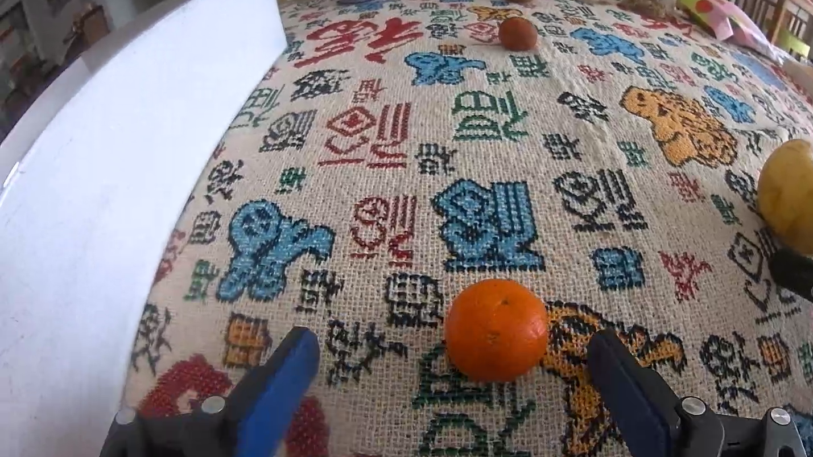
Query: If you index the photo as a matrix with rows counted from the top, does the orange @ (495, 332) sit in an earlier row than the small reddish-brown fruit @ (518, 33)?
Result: no
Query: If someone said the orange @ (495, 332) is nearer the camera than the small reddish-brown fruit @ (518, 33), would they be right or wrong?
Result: right
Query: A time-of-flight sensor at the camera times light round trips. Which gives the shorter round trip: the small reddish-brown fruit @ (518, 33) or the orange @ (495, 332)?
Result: the orange
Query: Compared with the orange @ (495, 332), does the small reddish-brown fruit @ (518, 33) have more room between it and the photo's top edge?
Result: no
